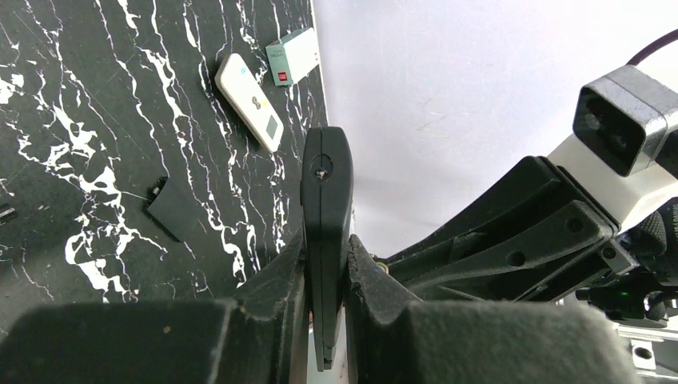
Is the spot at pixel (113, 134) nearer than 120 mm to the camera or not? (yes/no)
no

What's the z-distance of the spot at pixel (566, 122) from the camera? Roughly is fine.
approx. 626 mm

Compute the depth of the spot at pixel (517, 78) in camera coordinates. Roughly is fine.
approx. 622 mm

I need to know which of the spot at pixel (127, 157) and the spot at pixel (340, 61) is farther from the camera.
the spot at pixel (340, 61)

